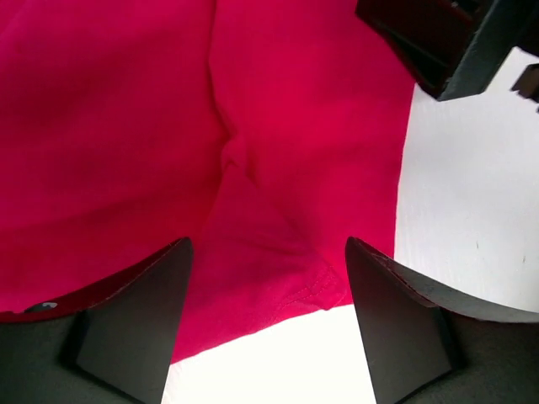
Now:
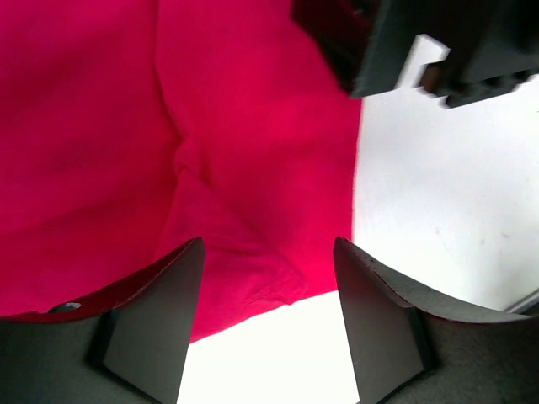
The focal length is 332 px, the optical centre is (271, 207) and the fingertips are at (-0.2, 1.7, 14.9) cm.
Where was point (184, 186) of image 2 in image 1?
[228, 182]
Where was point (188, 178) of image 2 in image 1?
[234, 174]
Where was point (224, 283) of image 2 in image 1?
[263, 282]
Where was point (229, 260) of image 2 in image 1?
[269, 259]
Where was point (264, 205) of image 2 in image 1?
[307, 206]
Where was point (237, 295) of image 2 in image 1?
[274, 296]
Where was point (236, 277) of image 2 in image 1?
[275, 277]
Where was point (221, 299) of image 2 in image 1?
[258, 298]
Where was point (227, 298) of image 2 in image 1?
[265, 297]
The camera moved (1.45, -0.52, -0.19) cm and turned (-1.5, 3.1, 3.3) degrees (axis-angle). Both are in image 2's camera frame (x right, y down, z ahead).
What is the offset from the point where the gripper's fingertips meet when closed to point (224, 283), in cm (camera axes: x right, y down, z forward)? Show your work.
Same point in image 1: (263, 282)
Lens distortion: small
Corrected for the turn = (263, 282) rotated by (1.5, -3.1, -3.3) degrees = (249, 274)
Shift in x = 249 - 224 = 25 px
Pixels from centre = 249 - 271 = -22 px
Depth = (focal length · move right - pixels from centre · move ahead) / shift = (332 · 1.45 - (-22) · (-0.19)) / 25 = (481.4 - 4.18) / 25 = 477.22 / 25 = 19.1 cm
Right of the camera = (x - centre x) · depth / focal length = (224 - 271) · 19.1 / 332 = -2.7 cm
Down from the camera = (y - centre y) · depth / focal length = (283 - 207) · 19.1 / 332 = 4.4 cm
From the fingertips = (right, down, depth) - fingertips = (-2.7, 4.4, 19.1) - (-0.2, 1.7, 14.9) = (-2.5, 2.7, 4.2) cm
Would the fingertips close on that exact spot? no
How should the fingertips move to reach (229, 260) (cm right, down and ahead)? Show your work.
Same point in image 1: (269, 259)
Lens distortion: small
Corrected for the turn = (269, 259) rotated by (1.5, -3.1, -3.3) degrees = (254, 251)
Shift in x = 254 - 229 = 25 px
Pixels from centre = 254 - 271 = -17 px
Depth = (focal length · move right - pixels from centre · move ahead) / shift = (332 · 1.45 - (-17) · (-0.19)) / 25 = (481.4 - 3.23) / 25 = 478.17 / 25 = 19.1 cm
Right of the camera = (x - centre x) · depth / focal length = (229 - 271) · 19.1 / 332 = -2.4 cm
Down from the camera = (y - centre y) · depth / focal length = (260 - 207) · 19.1 / 332 = 3.0 cm
From the fingertips = (right, down, depth) - fingertips = (-2.4, 3.0, 19.1) - (-0.2, 1.7, 14.9) = (-2.2, 1.3, 4.2) cm
Would the fingertips close on that exact spot? no
